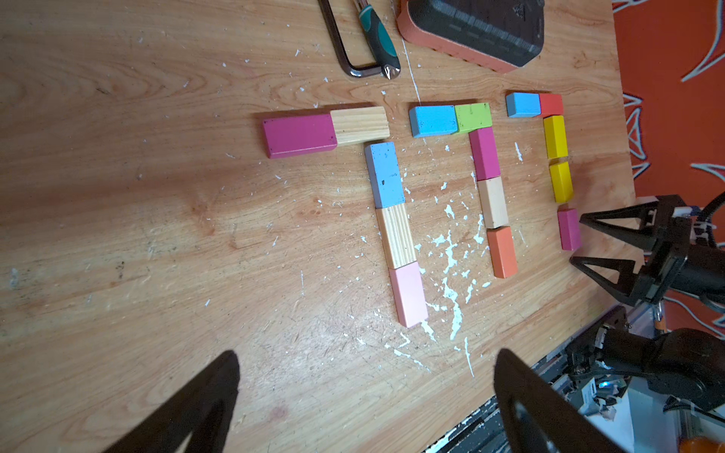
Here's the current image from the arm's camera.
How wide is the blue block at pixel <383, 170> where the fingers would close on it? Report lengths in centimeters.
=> 3.1
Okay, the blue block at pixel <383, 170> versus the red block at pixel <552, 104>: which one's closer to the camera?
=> blue block
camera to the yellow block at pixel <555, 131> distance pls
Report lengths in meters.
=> 0.393
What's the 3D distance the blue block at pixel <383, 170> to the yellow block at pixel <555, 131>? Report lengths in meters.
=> 0.319
